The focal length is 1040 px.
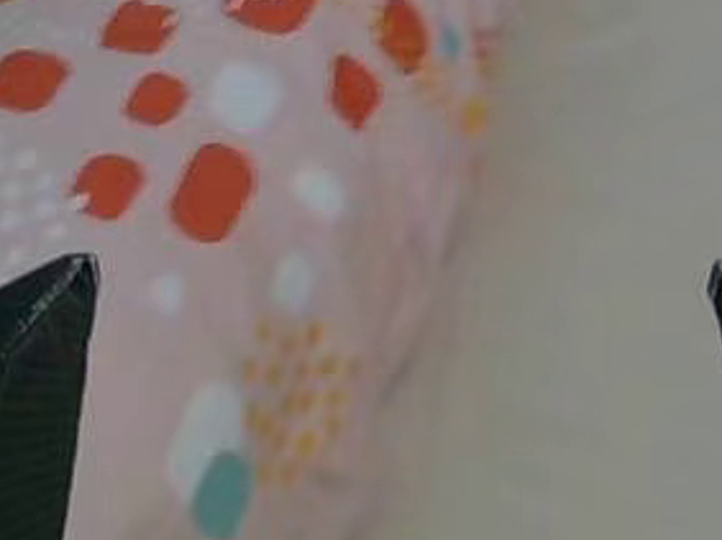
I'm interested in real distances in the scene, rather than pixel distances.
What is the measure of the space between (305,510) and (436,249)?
129mm

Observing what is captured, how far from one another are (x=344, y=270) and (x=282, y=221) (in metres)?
0.032

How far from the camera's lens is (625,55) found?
0.522 metres

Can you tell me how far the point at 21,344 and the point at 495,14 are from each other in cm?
42.4

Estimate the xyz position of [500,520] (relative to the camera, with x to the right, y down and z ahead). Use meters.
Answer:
(0.049, 0.087, 0.380)

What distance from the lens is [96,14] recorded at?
1.248 feet

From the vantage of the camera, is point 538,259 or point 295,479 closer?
point 295,479

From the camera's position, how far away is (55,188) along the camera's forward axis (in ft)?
1.075

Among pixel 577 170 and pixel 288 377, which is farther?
pixel 577 170

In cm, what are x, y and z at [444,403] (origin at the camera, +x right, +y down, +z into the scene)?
(3.2, 5.1, 41.9)

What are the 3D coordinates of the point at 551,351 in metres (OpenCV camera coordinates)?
(0.075, 0.031, 0.422)

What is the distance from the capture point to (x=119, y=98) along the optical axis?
13.88 inches

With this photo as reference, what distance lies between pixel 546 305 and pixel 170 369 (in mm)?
183

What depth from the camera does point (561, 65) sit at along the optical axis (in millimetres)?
530

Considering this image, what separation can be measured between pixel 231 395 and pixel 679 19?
0.335 m

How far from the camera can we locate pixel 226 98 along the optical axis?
0.361 m

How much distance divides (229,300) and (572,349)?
0.155 metres

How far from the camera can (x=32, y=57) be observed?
1.207 ft

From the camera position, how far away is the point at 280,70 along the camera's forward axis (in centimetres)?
37.5

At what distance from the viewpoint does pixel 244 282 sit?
0.335 m
